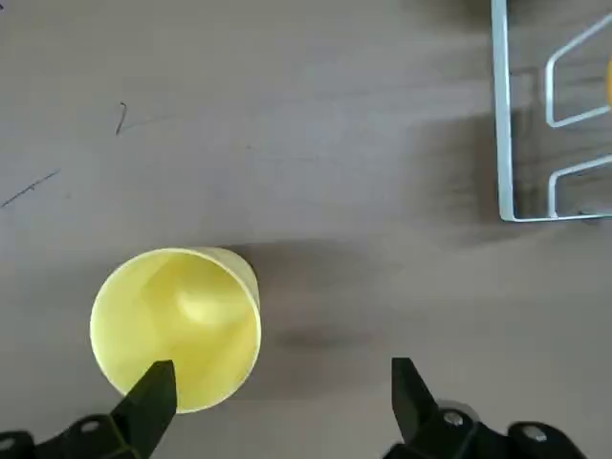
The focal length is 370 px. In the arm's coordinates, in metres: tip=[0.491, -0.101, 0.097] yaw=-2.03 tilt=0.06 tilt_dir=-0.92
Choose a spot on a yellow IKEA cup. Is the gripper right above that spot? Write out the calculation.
Yellow IKEA cup: at (175, 326)
Spot straight below the gripper: (291, 304)
Gap right in the image ≈ -0.069 m
Gap up in the image ≈ -0.006 m
Image right, in the arm's axes = (cos(yaw), sin(yaw)) = (cos(-2.03), sin(-2.03)) = (-0.443, -0.896)
Image up, in the arm's axes = (-sin(yaw), cos(yaw)) = (0.896, -0.443)
Move = gap right × image right + gap up × image up = -0.069 × (-0.443, -0.896) + (-0.006) × (0.896, -0.443) = (0.025, 0.064) m
Target = tip + move = (0.491, -0.101) + (0.025, 0.064) = (0.516, -0.037) m
Distance to move = √(0.025² + 0.064²) = 0.069 m
Lined up (within 0.02 m)? 0.069 ≥ 0.02, so no
